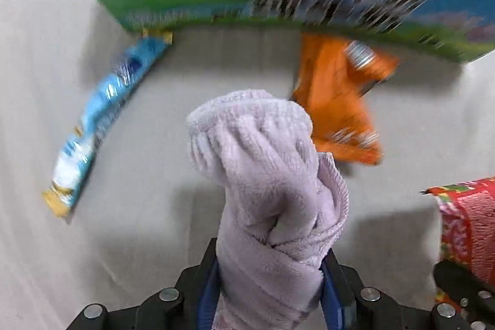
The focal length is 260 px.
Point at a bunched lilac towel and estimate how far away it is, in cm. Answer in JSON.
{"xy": [265, 193], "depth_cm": 7.5}
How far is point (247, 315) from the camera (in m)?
0.092
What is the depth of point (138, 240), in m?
0.152
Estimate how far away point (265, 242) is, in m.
0.085
